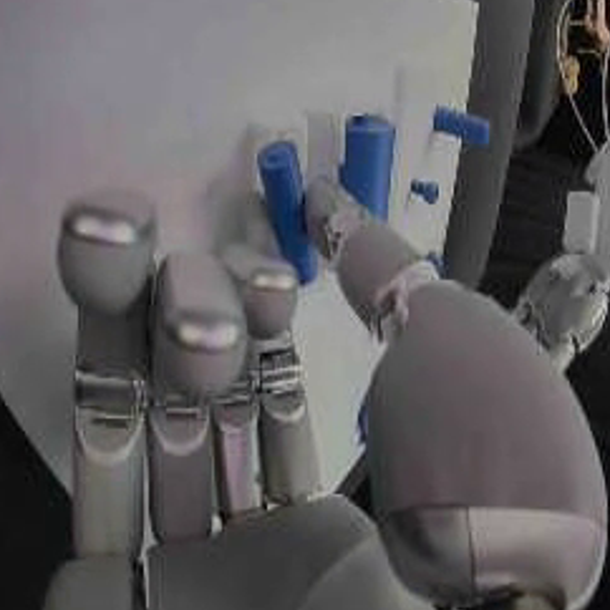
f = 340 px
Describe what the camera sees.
A grey robotic hand with jointed fingers reaches over a pale, flat surface. Several blue pieces of different sizes are on the surface, and its edges give way to dark areas. Part of another robotic-looking piece and some wires show at the right.
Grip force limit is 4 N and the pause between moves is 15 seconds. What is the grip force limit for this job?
The grip force limit is 4 N.
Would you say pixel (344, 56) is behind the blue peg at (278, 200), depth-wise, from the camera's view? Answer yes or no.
yes
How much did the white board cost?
Can't tell from the photo.
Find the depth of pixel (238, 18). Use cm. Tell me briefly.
Maybe 10.3 centimeters.
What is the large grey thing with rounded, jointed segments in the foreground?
It is a robotic hand.
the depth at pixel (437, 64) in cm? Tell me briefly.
21.9 centimeters or so.
